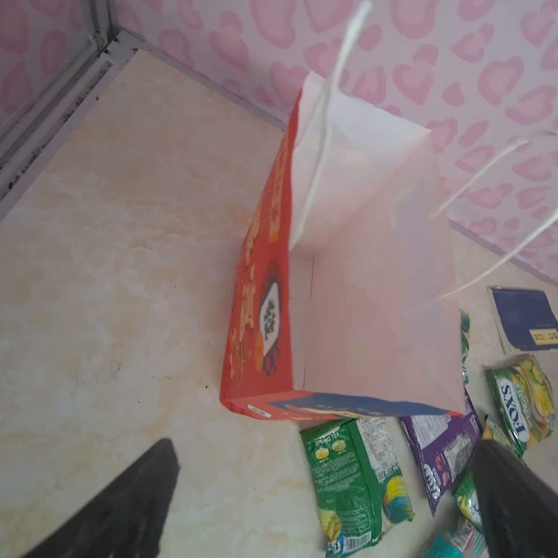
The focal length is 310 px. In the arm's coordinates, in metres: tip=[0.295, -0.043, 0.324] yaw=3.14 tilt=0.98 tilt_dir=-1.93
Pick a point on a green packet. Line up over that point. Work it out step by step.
Green packet: pixel (357, 475)
Going straight down, the gripper lands at: (191, 438)
Gap right in the picture ~ 0.196 m
Gap up in the picture ~ -0.042 m
Picture right, in the arm's axes = (cos(yaw), sin(yaw)) = (cos(3.14), sin(3.14)) = (-1.000, 0.002)
Picture up, in the arm's axes = (-sin(yaw), cos(yaw)) = (-0.002, -1.000)
Move = gap right * picture right + gap up * picture up = 0.196 * (-1.000, 0.002) + (-0.042) * (-0.002, -1.000) = (-0.196, 0.042) m
Target = tip + move = (0.295, -0.043) + (-0.196, 0.042) = (0.099, -0.001) m
Length of the move = sqrt((-0.196)**2 + 0.042**2) = 0.200 m
Lined up already (within 0.02 m)? 0.200 >= 0.02, so no
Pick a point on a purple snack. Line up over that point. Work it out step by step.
Purple snack: pixel (441, 438)
Going straight down, the gripper lands at: (191, 438)
Gap right in the picture ~ 0.341 m
Gap up in the picture ~ -0.006 m
Picture right, in the arm's axes = (cos(yaw), sin(yaw)) = (cos(3.14), sin(3.14)) = (-1.000, 0.002)
Picture up, in the arm's axes = (-sin(yaw), cos(yaw)) = (-0.002, -1.000)
Move = gap right * picture right + gap up * picture up = 0.341 * (-1.000, 0.002) + (-0.006) * (-0.002, -1.000) = (-0.341, 0.007) m
Target = tip + move = (0.295, -0.043) + (-0.341, 0.007) = (-0.046, -0.036) m
Length of the move = sqrt((-0.341)**2 + 0.007**2) = 0.341 m
Lined up already (within 0.02 m)? 0.341 >= 0.02, so no
